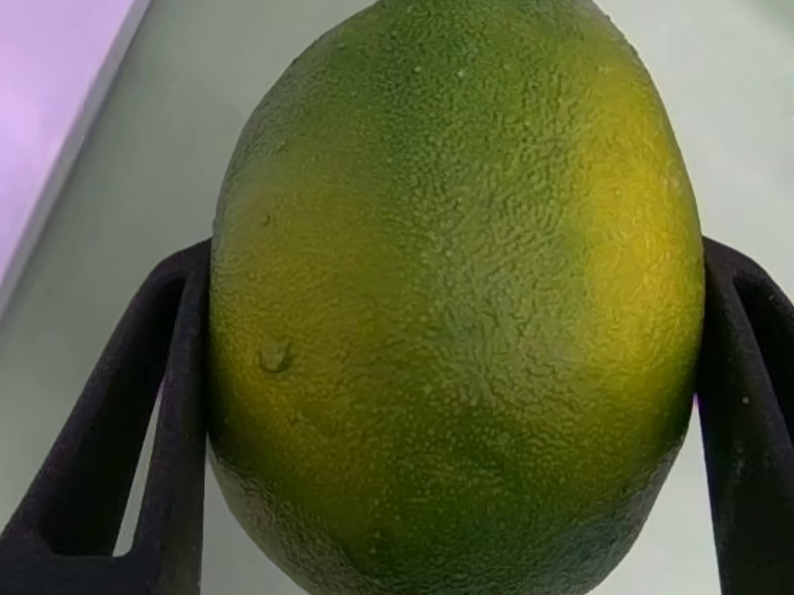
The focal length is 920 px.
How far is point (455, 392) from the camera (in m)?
0.09
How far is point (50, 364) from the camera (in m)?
0.20
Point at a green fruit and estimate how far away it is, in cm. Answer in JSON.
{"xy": [460, 247], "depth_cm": 9.4}
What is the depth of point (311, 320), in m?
0.10
